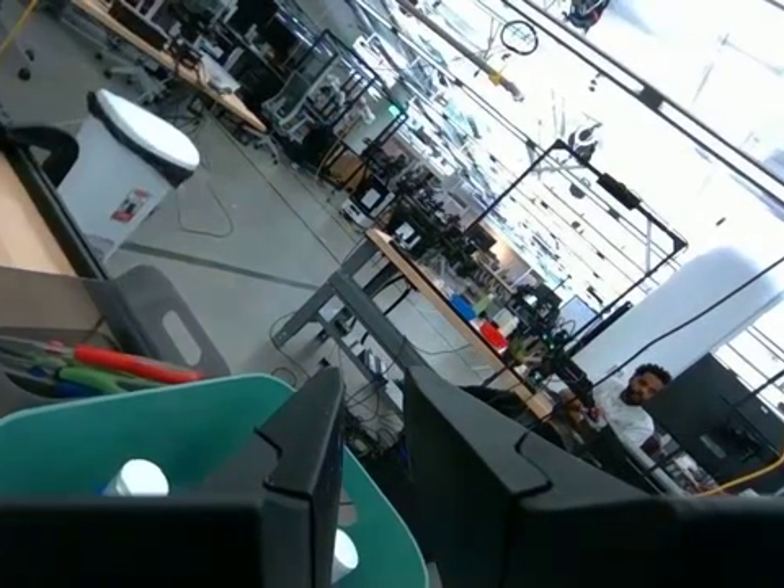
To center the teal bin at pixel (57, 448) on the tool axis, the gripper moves 13.3 centimeters left and 9.6 centimeters down.
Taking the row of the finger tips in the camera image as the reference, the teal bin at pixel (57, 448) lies below it.
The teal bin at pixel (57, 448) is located 19.7 centimeters from the end effector's fingertips.
